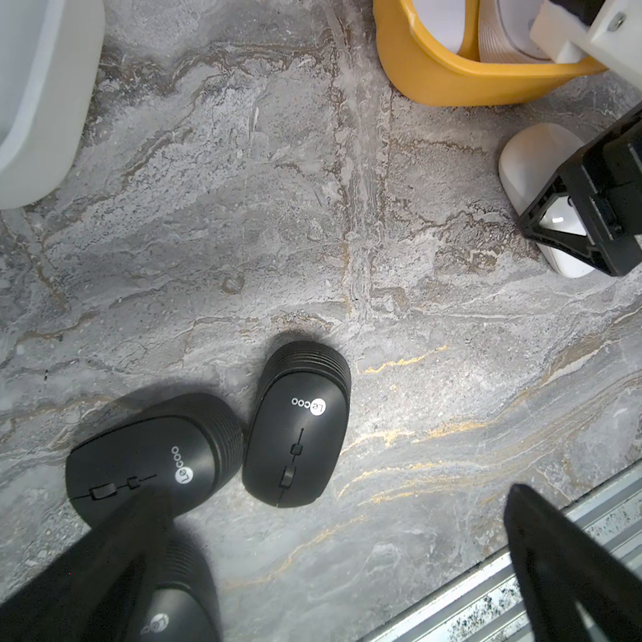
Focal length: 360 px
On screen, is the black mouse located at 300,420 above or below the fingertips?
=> above
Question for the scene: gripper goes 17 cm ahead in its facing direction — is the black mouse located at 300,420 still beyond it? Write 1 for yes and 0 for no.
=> 0
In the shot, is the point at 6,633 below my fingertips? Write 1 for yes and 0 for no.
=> 1
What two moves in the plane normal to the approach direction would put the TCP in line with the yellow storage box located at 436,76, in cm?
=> right: 5.5; up: 10.6
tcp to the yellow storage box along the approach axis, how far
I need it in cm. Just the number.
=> 17.6
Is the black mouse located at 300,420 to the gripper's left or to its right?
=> left
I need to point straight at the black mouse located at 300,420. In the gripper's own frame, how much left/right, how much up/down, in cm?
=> left: 2.3; down: 6.1
